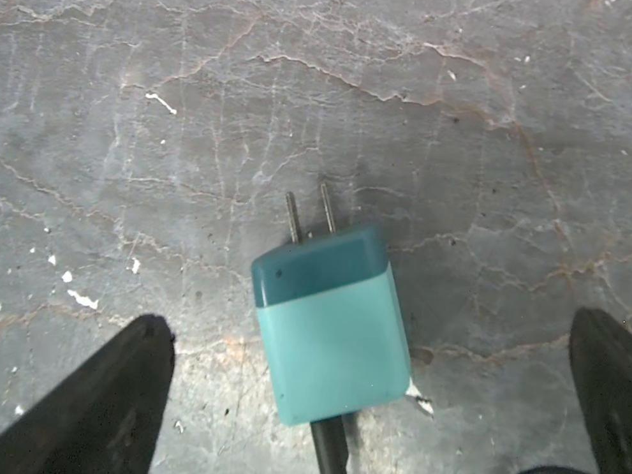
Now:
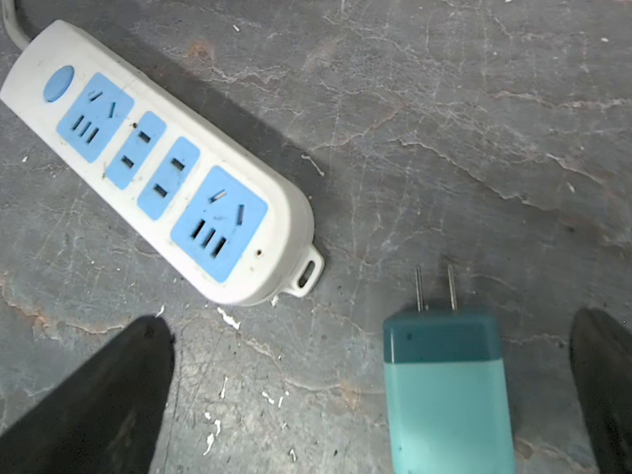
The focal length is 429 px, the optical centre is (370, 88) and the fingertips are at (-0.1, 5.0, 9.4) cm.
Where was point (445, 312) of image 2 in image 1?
[324, 236]
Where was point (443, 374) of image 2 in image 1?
[323, 303]
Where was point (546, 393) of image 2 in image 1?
[442, 293]
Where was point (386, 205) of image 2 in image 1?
[253, 133]
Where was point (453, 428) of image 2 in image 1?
[341, 357]
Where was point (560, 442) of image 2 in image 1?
[459, 339]
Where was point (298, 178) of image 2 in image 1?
[145, 122]
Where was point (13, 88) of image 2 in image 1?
out of view
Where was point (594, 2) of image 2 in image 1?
out of view
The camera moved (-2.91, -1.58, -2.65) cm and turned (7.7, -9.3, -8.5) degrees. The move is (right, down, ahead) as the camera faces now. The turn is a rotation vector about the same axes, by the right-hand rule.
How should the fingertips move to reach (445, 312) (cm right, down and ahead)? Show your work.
In image 1: (324, 236)
Lens distortion: small
Without the rotation = (324, 236) rotated by (-7.7, 9.3, 8.5) degrees = (366, 299)
Disparity in x = 366 − 445 = -79 px
Pixels from centre = 366 − 370 = -4 px
Depth = (focal length × move right − pixels from centre × move ahead) / disparity = (429 × (-2.91) − (-4) × (-2.65)) / (-79) = (-1248.39 − 10.6) / (-79) = -1258.99 / (-79) = 15.9 cm
Right of the camera ≈ 2.8 cm
Down from the camera ≈ 7.8 cm
Offset = (right, down, depth) − fingertips = (2.8, 7.8, 15.9) − (-0.1, 5.0, 9.4) = (2.9, 2.8, 6.5) cm
Between the fingers? no
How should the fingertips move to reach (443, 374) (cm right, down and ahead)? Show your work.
In image 1: (323, 303)
Lens distortion: small
Without the rotation = (323, 303) rotated by (-7.7, 9.3, 8.5) degrees = (354, 373)
Disparity in x = 354 − 443 = -89 px
Pixels from centre = 354 − 370 = -16 px
Depth = (focal length × move right − pixels from centre × move ahead) / disparity = (429 × (-2.91) − (-16) × (-2.65)) / (-89) = (-1248.39 − 42.4) / (-89) = -1290.79 / (-89) = 14.5 cm
Right of the camera ≈ 2.5 cm
Down from the camera ≈ 9.1 cm
Offset = (right, down, depth) − fingertips = (2.5, 9.1, 14.5) − (-0.1, 5.0, 9.4) = (2.6, 4.1, 5.1) cm
Between the fingers? no
